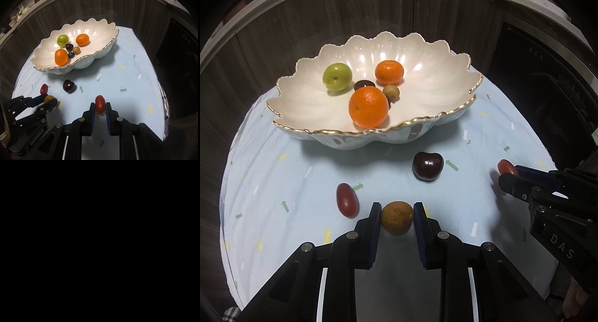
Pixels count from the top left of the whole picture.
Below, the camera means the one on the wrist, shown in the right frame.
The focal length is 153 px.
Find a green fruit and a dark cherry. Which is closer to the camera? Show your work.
Green fruit: pixel (337, 77), depth ~ 18.4 cm
Dark cherry: pixel (428, 166), depth ~ 13.8 cm
Compare the depths: 13.8 < 18.4
Answer: dark cherry
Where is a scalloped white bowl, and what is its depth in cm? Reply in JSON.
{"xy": [449, 82], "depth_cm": 19.2}
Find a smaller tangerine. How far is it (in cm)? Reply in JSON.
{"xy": [389, 72], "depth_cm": 19.2}
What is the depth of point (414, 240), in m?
0.124
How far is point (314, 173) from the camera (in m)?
0.155
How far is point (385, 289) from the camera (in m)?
0.102
